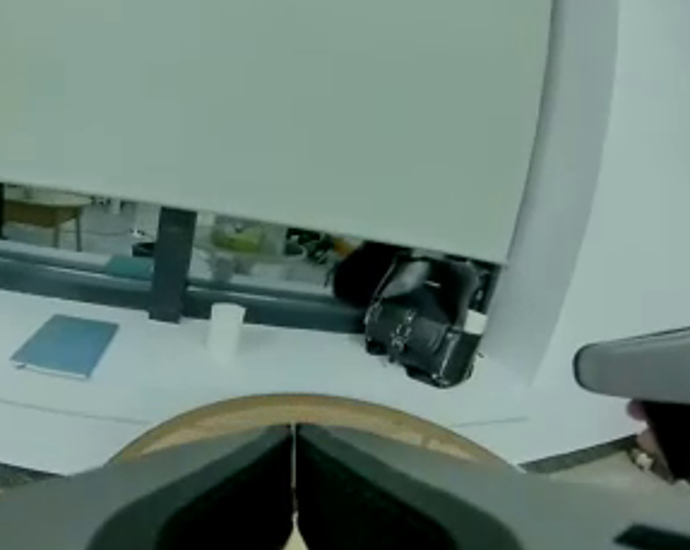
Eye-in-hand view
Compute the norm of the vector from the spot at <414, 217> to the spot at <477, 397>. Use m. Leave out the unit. 0.464
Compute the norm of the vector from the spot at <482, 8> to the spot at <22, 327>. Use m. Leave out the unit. 1.330
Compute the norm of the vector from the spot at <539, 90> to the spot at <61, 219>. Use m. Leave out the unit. 2.152
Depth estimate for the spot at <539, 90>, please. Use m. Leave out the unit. 0.918
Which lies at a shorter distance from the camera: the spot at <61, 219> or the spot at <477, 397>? spot at <477, 397>
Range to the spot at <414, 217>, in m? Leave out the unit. 0.890
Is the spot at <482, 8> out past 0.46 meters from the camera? Yep.
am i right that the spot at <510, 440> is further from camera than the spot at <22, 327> Yep.
